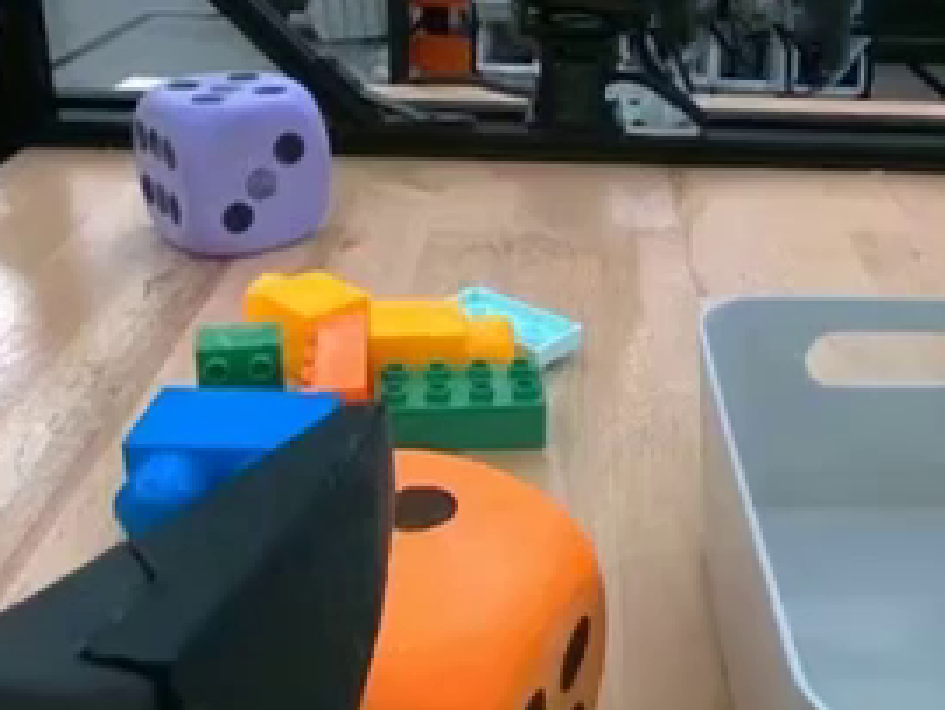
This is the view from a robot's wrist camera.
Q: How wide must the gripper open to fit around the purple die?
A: It measures about 94 mm.
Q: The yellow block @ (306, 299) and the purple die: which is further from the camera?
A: The more distant is the purple die.
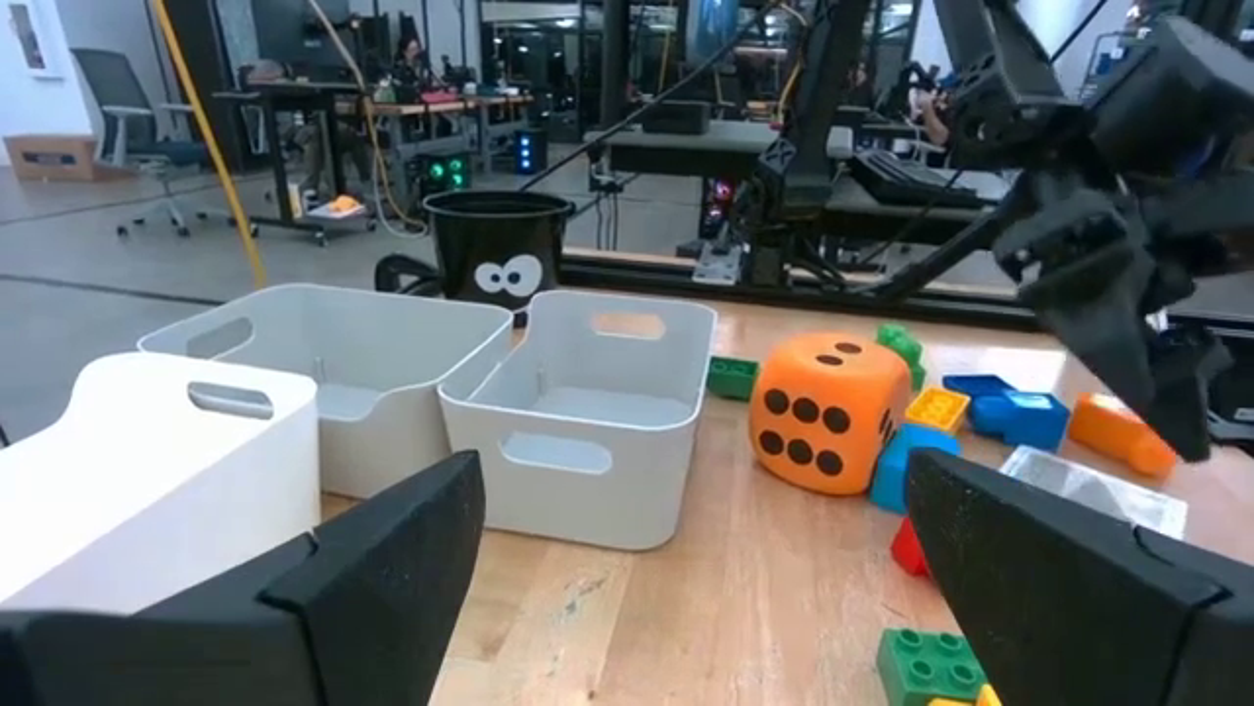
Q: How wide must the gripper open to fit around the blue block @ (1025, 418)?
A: It measures about 37 mm.
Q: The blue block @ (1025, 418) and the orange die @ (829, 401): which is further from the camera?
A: The more distant is the blue block.
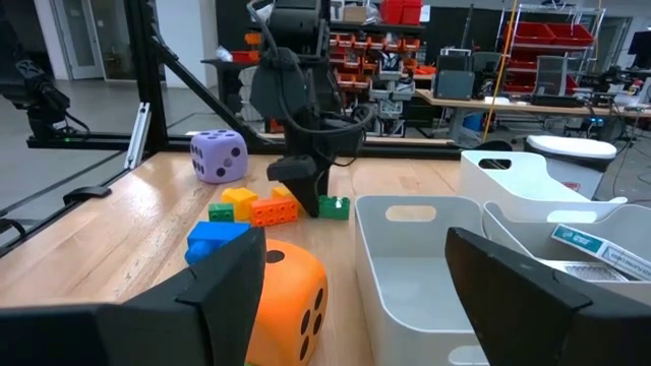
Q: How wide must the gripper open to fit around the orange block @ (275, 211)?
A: It measures about 36 mm.
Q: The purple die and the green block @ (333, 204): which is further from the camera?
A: The more distant is the purple die.
